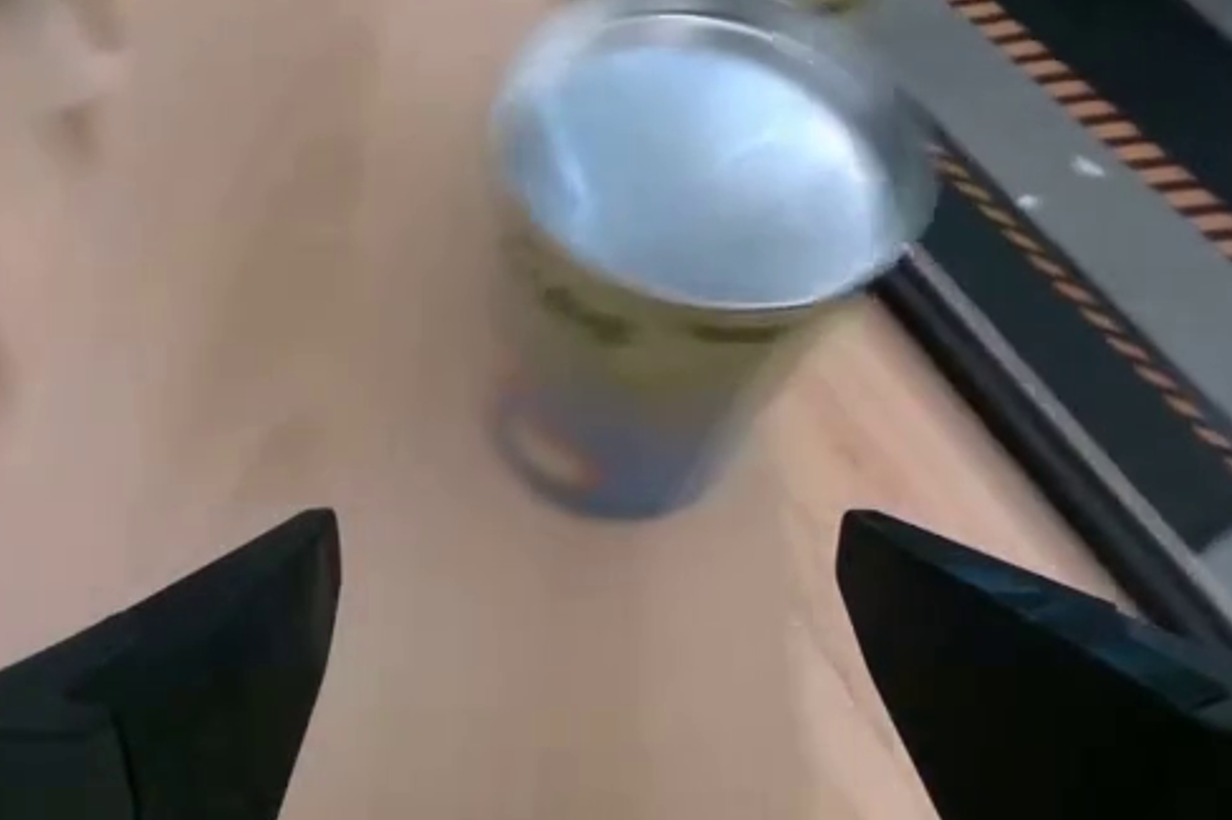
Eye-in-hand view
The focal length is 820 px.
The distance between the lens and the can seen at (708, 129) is 13.5 cm.
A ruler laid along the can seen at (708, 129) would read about 11.5 cm.
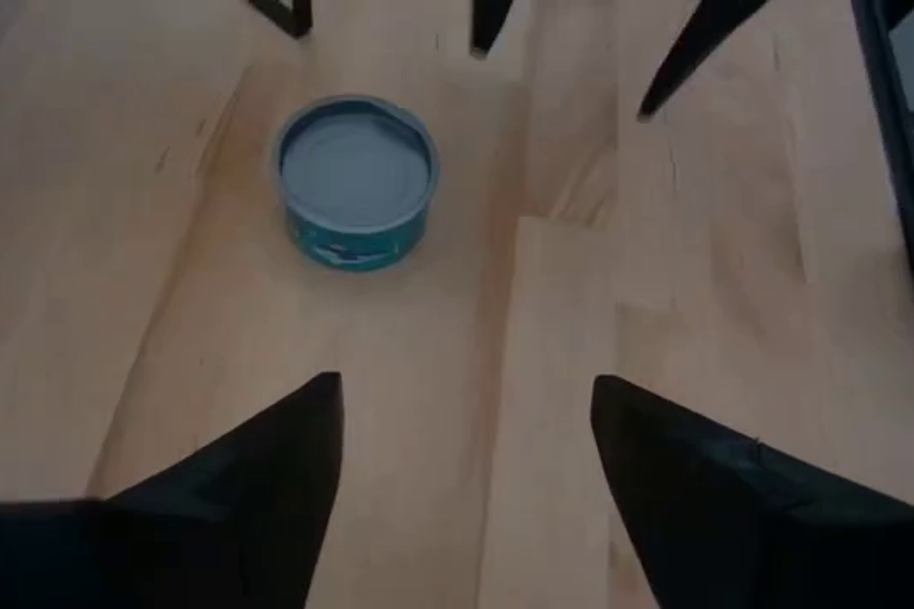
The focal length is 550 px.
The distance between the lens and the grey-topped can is 21.7 cm.
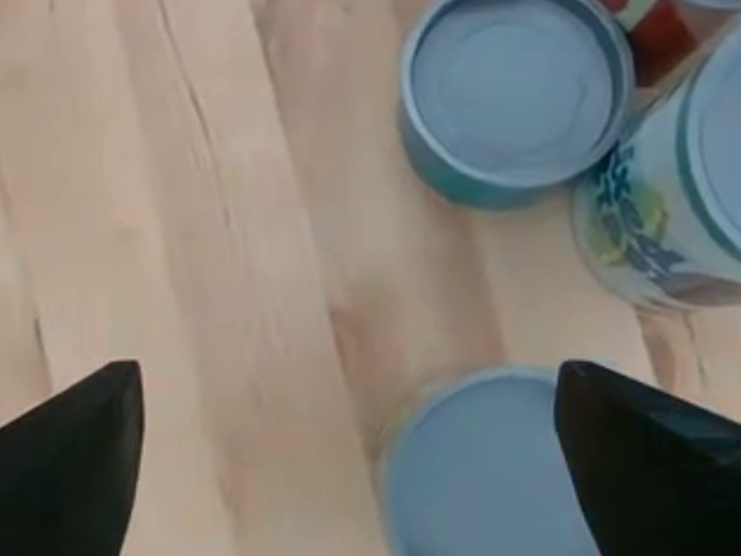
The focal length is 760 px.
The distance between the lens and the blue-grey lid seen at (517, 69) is 22.0 cm.
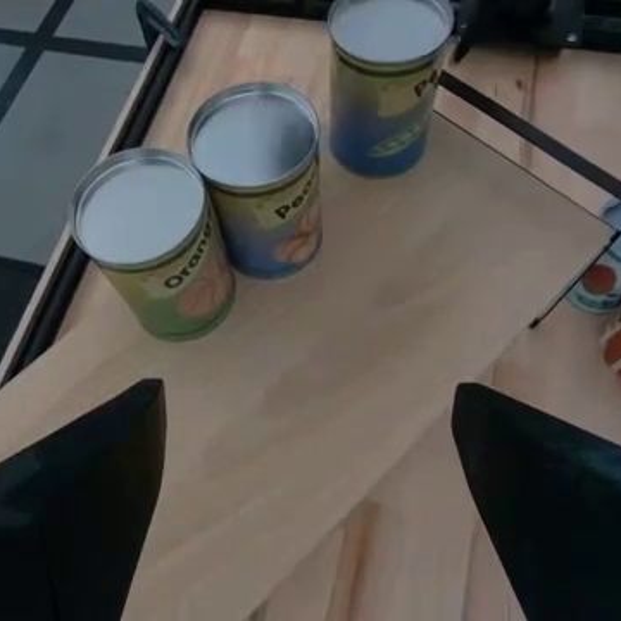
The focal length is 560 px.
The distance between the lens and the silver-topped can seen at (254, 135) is 28.0 cm.
